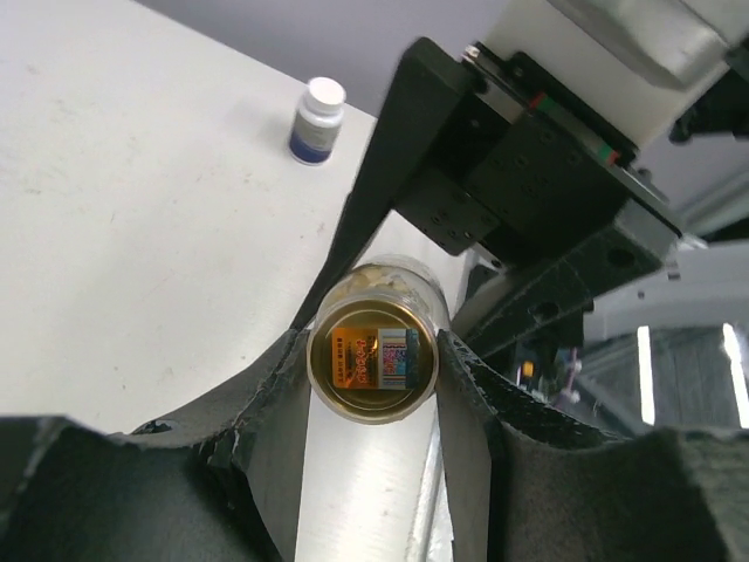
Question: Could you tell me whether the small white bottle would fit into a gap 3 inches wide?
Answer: Yes.

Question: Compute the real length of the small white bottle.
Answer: Around 3.6 inches.

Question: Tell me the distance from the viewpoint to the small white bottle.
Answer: Around 18.5 inches.

